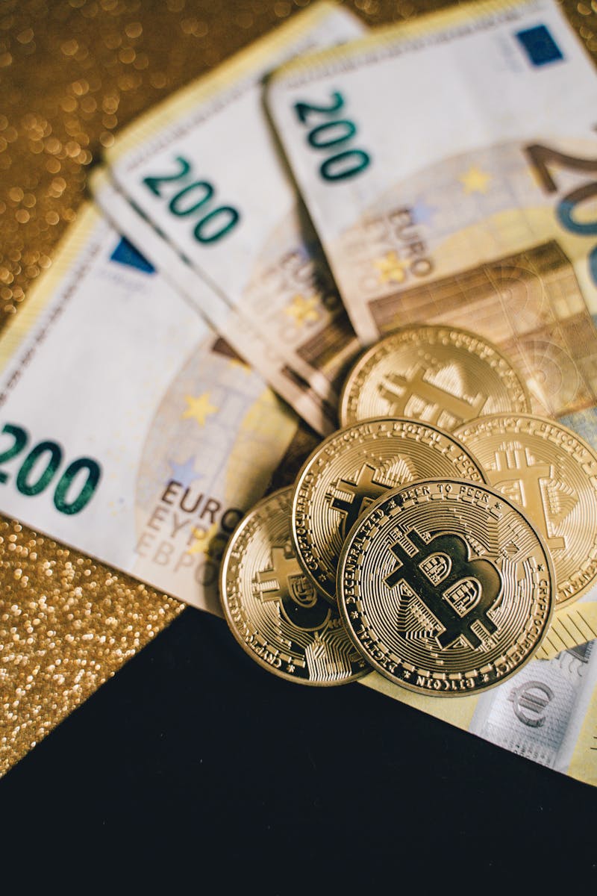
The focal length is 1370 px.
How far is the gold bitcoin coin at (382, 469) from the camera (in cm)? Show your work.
Endpoints: (301, 567), (459, 442)
Physical size ≈ 4.0 cm
Size in pixels = sqrt((459 - 301)^2 + (567 - 442)^2) = 201 px
Distance = focal length * physical size / size in pixels = 1370 * 4.0 / 201 = 27.3 cm
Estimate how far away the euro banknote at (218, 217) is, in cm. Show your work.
Endpoints: (330, 0), (322, 435)
Physical size ≈ 9.8 cm
Size in pixels = sqrt((330 - 322)^2 + (435 - 0)^2) = 435 px
Distance = focal length * physical size / size in pixels = 1370 * 9.8 / 435 = 30.9 cm
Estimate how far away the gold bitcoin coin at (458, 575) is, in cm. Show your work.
Endpoints: (335, 590), (554, 590)
Physical size ≈ 4.3 cm
Size in pixels = 554 - 335 = 219 px
Distance = focal length * physical size / size in pixels = 1370 * 4.3 / 219 = 26.9 cm
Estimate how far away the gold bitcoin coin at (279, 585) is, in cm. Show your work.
Endpoints: (259, 501), (340, 685)
Physical size ≈ 4.1 cm
Size in pixels = sqrt((340 - 259)^2 + (685 - 501)^2) = 201 px
Distance = focal length * physical size / size in pixels = 1370 * 4.1 / 201 = 27.9 cm
